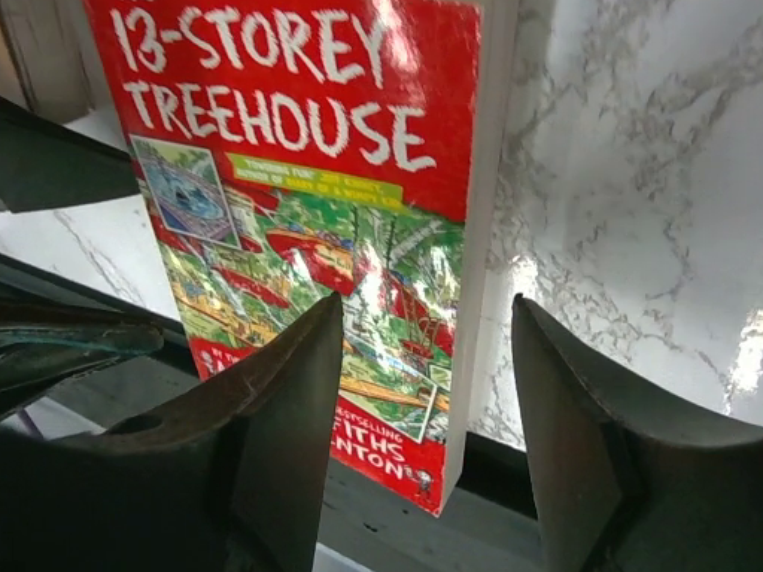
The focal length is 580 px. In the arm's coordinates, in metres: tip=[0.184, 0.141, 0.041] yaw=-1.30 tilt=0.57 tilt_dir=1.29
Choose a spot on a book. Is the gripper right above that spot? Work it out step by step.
Book: pixel (309, 93)
Where the gripper would land: (444, 288)
Error right in the image: about -0.037 m
Error up in the image: about 0.049 m
Image right, in the arm's axes = (cos(yaw), sin(yaw)) = (cos(-1.30), sin(-1.30)) = (0.267, -0.964)
Image up, in the arm's axes = (-sin(yaw), cos(yaw)) = (0.964, 0.267)
Move = error right * image right + error up * image up = -0.037 * (0.267, -0.964) + 0.049 * (0.964, 0.267) = (0.037, 0.049) m
Goal = tip + move = (0.184, 0.141) + (0.037, 0.049) = (0.221, 0.190) m
Distance to move = sqrt(0.037^2 + 0.049^2) = 0.061 m
Lined up (within 0.02 m)? 0.061 >= 0.02, so no
